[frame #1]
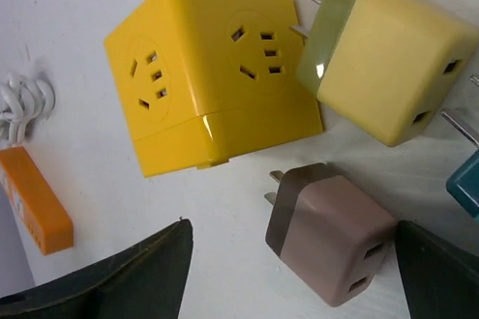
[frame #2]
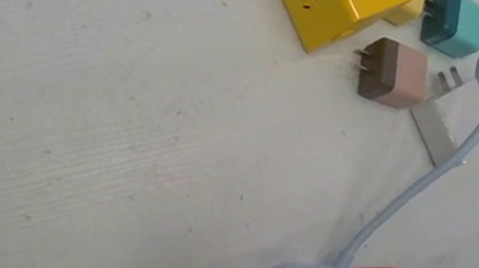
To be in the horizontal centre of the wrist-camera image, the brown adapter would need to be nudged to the left.
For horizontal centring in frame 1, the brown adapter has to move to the left.
